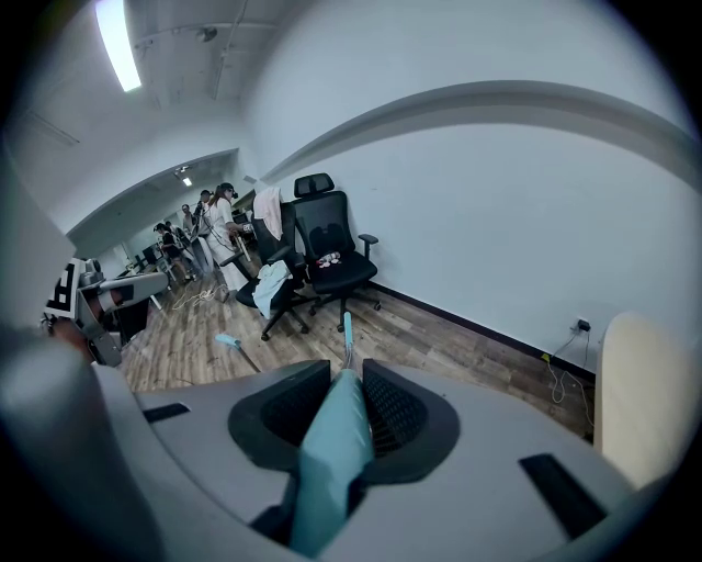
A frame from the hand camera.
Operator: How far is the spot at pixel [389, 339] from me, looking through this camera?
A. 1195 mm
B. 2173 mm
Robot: A
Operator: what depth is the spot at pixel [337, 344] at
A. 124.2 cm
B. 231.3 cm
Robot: A
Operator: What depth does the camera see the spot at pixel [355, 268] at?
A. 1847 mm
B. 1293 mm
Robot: B
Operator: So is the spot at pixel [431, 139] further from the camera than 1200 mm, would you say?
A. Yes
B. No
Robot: B
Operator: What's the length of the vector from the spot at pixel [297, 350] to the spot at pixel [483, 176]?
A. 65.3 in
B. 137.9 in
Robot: A
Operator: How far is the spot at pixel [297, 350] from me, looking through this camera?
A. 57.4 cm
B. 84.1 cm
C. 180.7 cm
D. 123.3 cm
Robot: D
